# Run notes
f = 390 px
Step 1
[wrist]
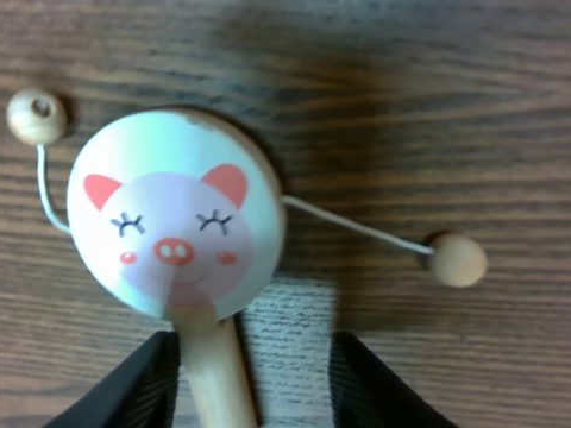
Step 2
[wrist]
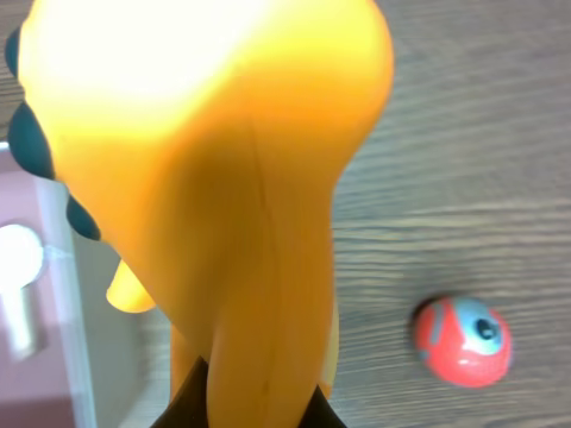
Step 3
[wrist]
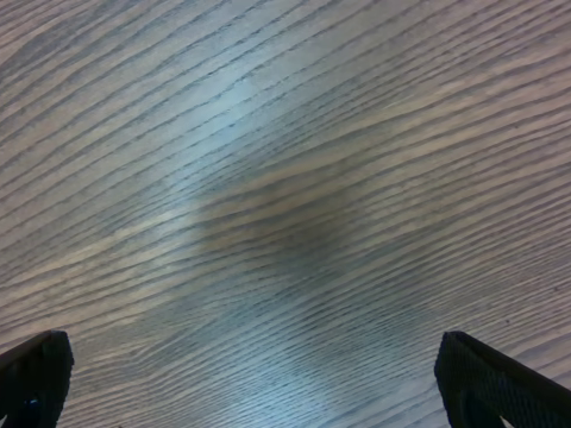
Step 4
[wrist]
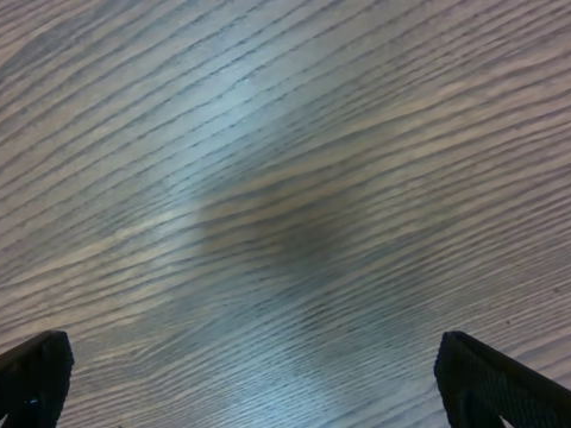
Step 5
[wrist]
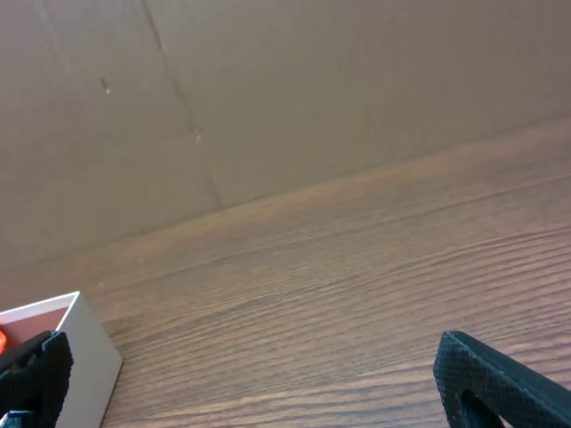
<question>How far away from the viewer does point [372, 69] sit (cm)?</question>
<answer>55.2</answer>
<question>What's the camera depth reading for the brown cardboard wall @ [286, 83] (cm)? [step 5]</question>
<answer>55.1</answer>
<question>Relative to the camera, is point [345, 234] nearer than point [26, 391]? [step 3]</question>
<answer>No.</answer>
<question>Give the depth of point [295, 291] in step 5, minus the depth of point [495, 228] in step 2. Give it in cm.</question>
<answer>10.0</answer>
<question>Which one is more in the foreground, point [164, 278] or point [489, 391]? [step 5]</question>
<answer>point [489, 391]</answer>
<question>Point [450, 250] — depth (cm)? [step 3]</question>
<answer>23.8</answer>
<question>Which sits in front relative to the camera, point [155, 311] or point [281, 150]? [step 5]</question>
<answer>point [155, 311]</answer>
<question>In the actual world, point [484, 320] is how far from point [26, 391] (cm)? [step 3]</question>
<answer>24.7</answer>
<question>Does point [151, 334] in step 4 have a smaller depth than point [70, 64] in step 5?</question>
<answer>Yes.</answer>
